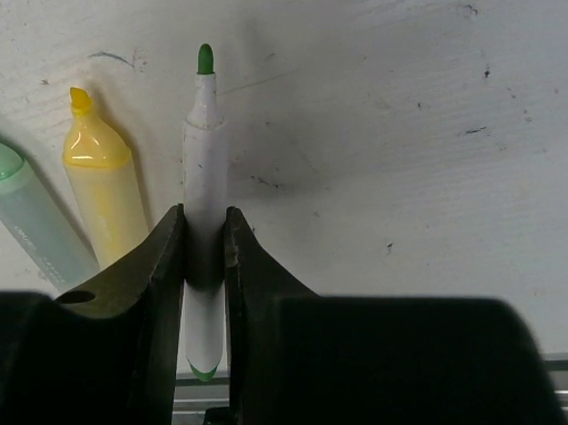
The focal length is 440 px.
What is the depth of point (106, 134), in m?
0.139
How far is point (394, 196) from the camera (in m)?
0.145
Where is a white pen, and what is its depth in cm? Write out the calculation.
Position in the image: (204, 158)
Endpoints: (184, 208), (225, 208)
Size in pixels = 225 - 184 = 41 px
Actual size ≈ 1.2 cm
Depth = focal length * actual size / size in pixels = 440 * 1.2 / 41 = 12.9 cm
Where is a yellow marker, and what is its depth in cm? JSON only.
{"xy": [105, 188], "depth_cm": 14.8}
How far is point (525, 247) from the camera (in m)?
0.150
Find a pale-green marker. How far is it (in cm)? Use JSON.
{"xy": [19, 199], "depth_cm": 16.0}
